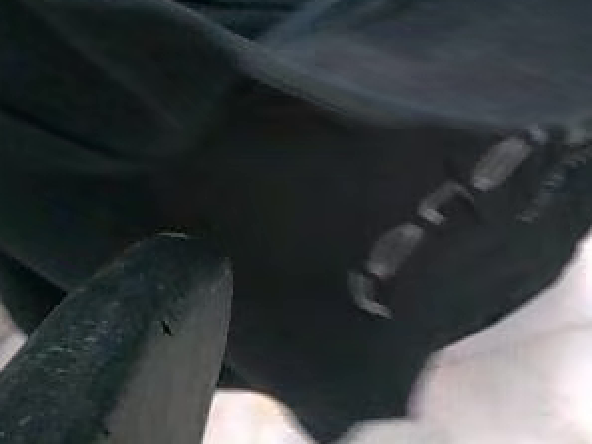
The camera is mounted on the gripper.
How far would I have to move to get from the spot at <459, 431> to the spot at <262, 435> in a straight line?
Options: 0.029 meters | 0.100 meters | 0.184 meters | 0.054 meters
0.184 meters
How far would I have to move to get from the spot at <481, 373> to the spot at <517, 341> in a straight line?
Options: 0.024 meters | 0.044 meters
0.044 meters
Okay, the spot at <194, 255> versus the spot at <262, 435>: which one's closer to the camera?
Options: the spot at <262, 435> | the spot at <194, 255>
the spot at <194, 255>
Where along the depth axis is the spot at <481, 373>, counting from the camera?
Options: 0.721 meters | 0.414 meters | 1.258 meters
0.721 meters
